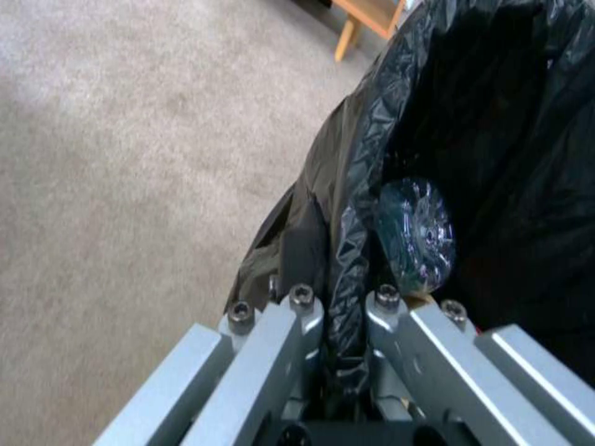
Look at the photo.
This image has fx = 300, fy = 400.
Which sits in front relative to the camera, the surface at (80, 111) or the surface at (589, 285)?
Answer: surface at (589, 285)
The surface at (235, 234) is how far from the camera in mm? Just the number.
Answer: 624
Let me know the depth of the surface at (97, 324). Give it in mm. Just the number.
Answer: 458
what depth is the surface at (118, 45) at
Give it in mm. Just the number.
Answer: 772
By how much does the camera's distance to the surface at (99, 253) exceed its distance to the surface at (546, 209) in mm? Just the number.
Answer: 332
